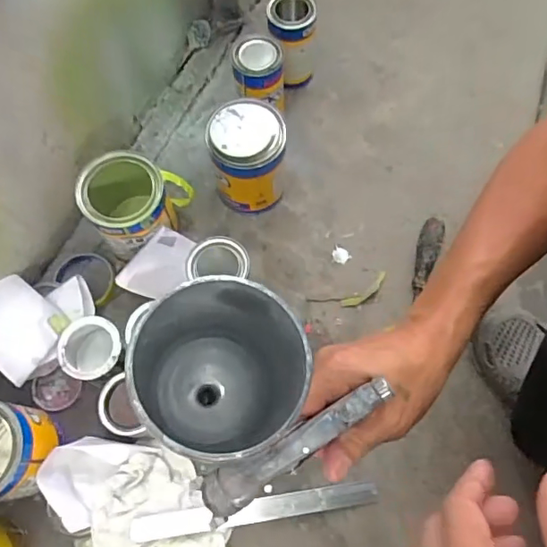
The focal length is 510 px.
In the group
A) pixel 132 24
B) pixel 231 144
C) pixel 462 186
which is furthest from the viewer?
pixel 462 186

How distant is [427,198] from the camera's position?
77.8cm

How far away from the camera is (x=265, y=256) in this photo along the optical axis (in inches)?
29.12

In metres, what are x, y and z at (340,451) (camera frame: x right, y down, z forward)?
(0.041, 0.111, 0.315)

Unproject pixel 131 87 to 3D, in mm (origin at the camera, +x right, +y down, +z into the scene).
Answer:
(-216, -284, 774)

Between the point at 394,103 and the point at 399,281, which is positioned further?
the point at 394,103

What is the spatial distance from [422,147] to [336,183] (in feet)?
0.480

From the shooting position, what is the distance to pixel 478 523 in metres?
0.258

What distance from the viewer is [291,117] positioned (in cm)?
81.2

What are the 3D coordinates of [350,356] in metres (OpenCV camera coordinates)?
(0.052, 0.056, 0.344)

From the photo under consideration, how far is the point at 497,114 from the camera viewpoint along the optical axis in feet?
2.594

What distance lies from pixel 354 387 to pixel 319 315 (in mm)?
374

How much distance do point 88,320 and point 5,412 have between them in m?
0.135

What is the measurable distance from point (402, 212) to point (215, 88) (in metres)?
0.366

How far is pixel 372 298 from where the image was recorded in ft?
2.346

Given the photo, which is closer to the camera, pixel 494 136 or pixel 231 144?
pixel 231 144

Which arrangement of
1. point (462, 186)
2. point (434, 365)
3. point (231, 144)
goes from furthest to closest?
point (462, 186), point (231, 144), point (434, 365)

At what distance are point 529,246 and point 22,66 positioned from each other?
1.727 ft

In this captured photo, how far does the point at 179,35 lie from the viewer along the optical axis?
0.819 meters

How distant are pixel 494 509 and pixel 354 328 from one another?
41.5cm

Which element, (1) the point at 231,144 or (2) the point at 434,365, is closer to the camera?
(2) the point at 434,365

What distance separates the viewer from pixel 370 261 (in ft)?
2.417

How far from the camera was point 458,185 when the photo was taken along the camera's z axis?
30.69 inches
